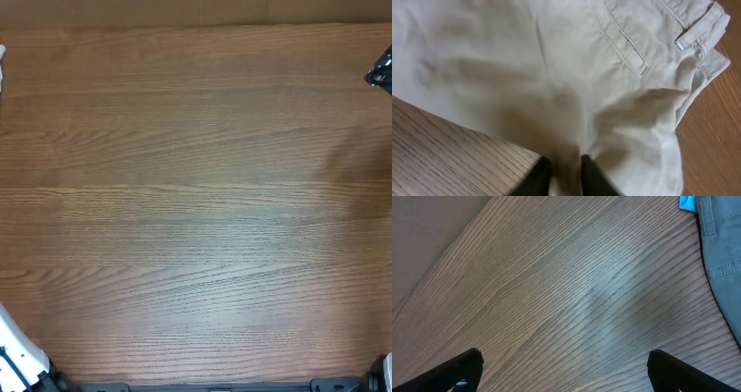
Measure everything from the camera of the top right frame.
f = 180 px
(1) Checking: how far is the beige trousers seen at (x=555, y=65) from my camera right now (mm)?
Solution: 180
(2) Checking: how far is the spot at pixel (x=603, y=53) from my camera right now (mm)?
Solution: 191
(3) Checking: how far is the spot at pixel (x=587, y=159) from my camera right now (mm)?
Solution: 83
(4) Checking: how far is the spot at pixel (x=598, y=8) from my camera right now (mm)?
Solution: 184
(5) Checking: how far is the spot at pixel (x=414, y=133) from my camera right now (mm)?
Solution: 160
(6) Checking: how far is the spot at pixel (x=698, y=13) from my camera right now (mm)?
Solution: 206
